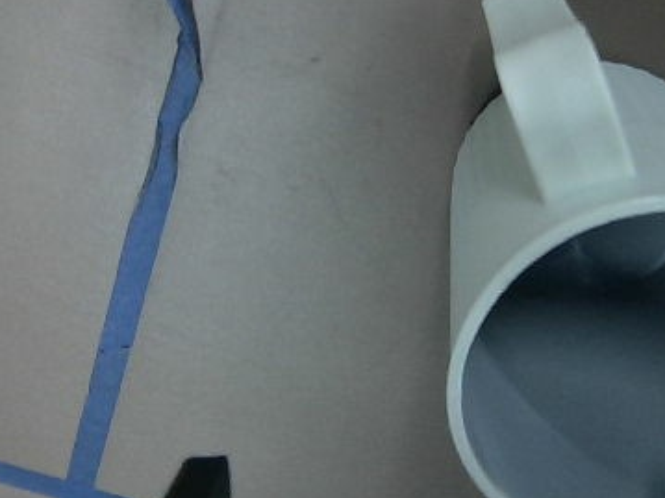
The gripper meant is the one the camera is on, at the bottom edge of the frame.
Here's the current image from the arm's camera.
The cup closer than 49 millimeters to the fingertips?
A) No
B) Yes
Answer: A
